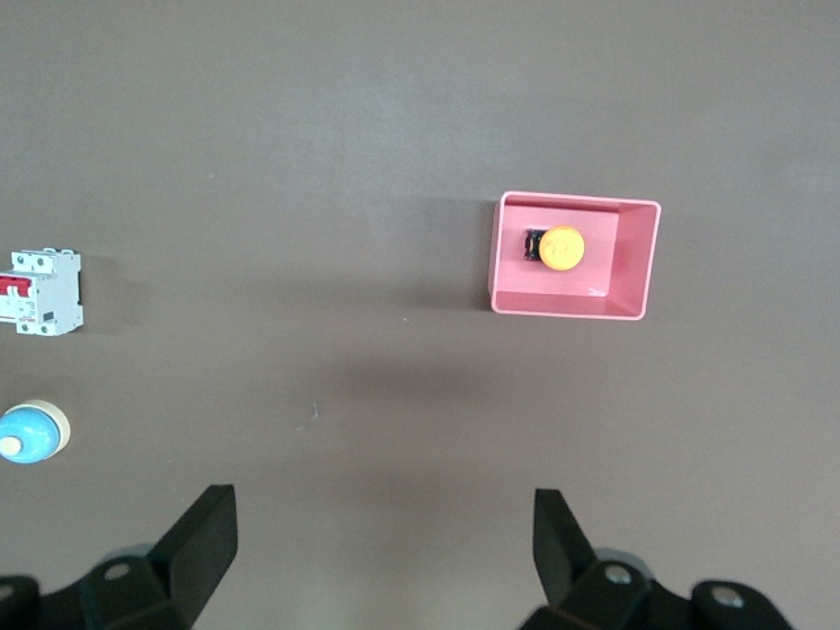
Prompt: Assuming x increases rightward, does the yellow button @ (x=561, y=243) have a smaller x-coordinate than the image's centre pixel?
Response: no

Prompt: After spinning the image a half circle, would the yellow button @ (x=561, y=243) lie right or left of centre?
Response: left

